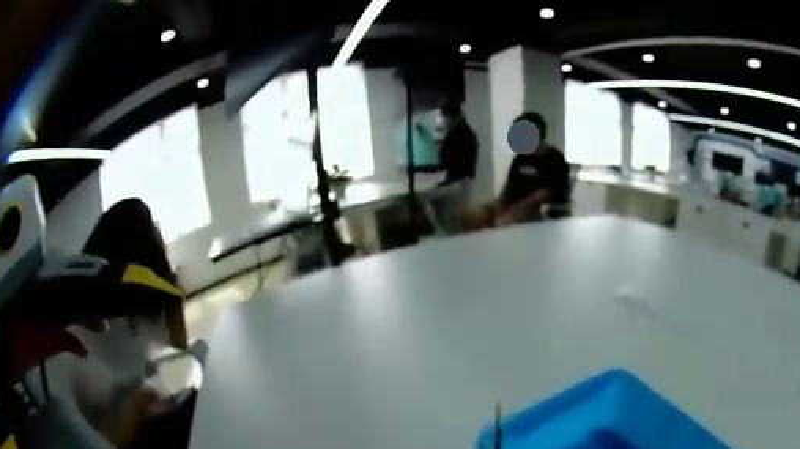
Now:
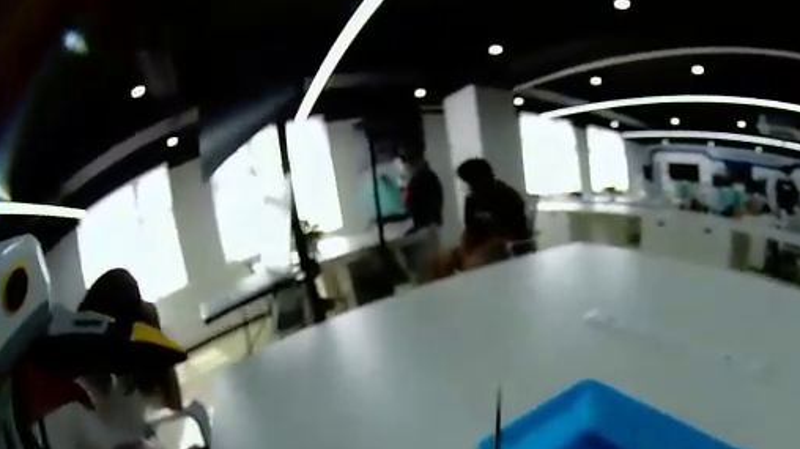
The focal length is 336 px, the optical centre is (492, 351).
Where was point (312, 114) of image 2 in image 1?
[351, 61]
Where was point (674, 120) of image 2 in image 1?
[724, 110]
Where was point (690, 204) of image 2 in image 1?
[730, 196]
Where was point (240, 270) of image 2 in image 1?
[261, 209]
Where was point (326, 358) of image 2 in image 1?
[337, 306]
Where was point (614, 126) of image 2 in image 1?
[662, 107]
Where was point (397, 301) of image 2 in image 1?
[419, 252]
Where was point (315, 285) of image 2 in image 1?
[336, 229]
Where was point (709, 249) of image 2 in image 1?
[745, 244]
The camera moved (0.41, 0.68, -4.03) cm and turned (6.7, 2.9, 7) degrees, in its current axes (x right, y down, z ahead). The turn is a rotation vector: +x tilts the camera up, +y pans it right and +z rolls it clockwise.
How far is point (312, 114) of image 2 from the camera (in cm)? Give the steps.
Same point in image 1: (351, 61)
Lens distortion: too large to triangulate
Depth by eye ~ 275.8 cm
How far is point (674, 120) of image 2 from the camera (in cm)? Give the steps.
Same point in image 1: (724, 110)
Lens distortion: too large to triangulate
Depth by eye ~ 379.8 cm
